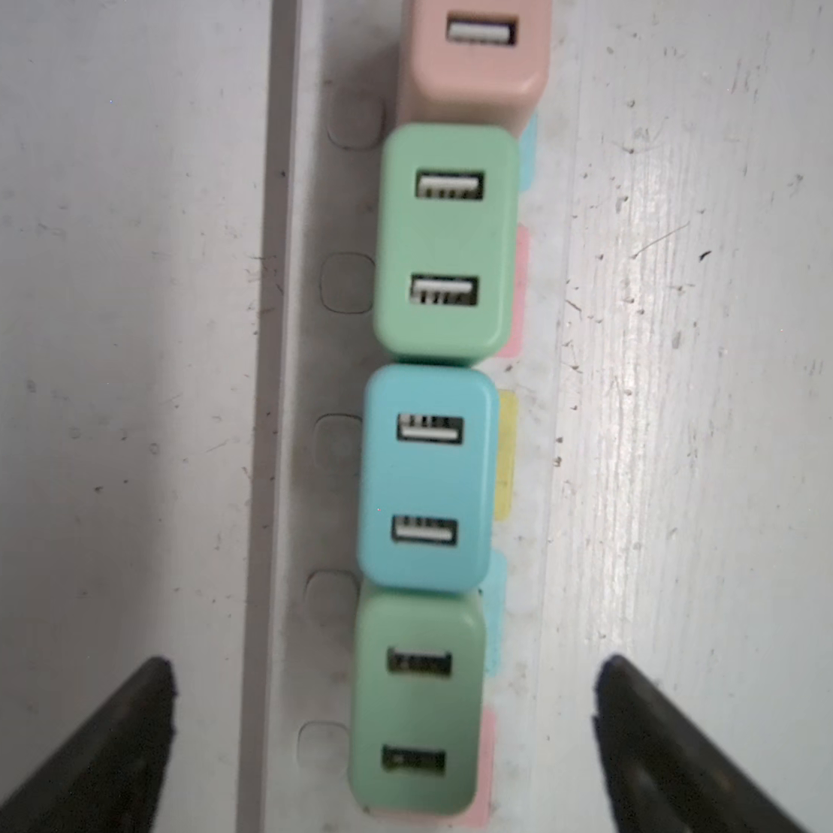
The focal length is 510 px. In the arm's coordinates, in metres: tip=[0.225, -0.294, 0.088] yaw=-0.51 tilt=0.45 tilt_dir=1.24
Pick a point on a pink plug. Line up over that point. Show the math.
Pink plug: at (477, 28)
Spot straight below the gripper: (381, 670)
Offset right in the image: about 0.018 m
Offset up in the image: about 0.112 m
Image right, in the arm's axes = (cos(yaw), sin(yaw)) = (cos(-0.51), sin(-0.51)) = (0.873, -0.488)
Image up, in the arm's axes = (-sin(yaw), cos(yaw)) = (0.488, 0.873)
Move = offset right * image right + offset up * image up = 0.018 * (0.873, -0.488) + 0.112 * (0.488, 0.873) = (0.070, 0.089) m
Goal = tip + move = (0.225, -0.294) + (0.070, 0.089) = (0.295, -0.205) m
Length of the move = sqrt(0.070^2 + 0.089^2) = 0.113 m
Lined up already (within 0.02 m)? 0.113 >= 0.02, so no
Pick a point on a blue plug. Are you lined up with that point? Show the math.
Blue plug: at (427, 476)
Spot straight below the gripper: (381, 670)
Offset right in the image: about 0.009 m
Offset up in the image: about 0.036 m
Image right, in the arm's axes = (cos(yaw), sin(yaw)) = (cos(-0.51), sin(-0.51)) = (0.873, -0.488)
Image up, in the arm's axes = (-sin(yaw), cos(yaw)) = (0.488, 0.873)
Move = offset right * image right + offset up * image up = 0.009 * (0.873, -0.488) + 0.036 * (0.488, 0.873) = (0.025, 0.027) m
Goal = tip + move = (0.225, -0.294) + (0.025, 0.027) = (0.250, -0.267) m
Length of the move = sqrt(0.025^2 + 0.027^2) = 0.037 m
Lined up (within 0.02 m)? 0.037 >= 0.02, so no
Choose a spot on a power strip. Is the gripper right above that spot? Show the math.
Power strip: at (290, 387)
Spot straight below the gripper: (381, 670)
Offset right in the image: about -0.030 m
Offset up in the image: about 0.051 m
Image right, in the arm's axes = (cos(yaw), sin(yaw)) = (cos(-0.51), sin(-0.51)) = (0.873, -0.488)
Image up, in the arm's axes = (-sin(yaw), cos(yaw)) = (0.488, 0.873)
Move = offset right * image right + offset up * image up = -0.030 * (0.873, -0.488) + 0.051 * (0.488, 0.873) = (-0.001, 0.059) m
Goal = tip + move = (0.225, -0.294) + (-0.001, 0.059) = (0.224, -0.235) m
Length of the move = sqrt((-0.001)^2 + 0.059^2) = 0.059 m
Lined up (within 0.02 m)? 0.059 >= 0.02, so no
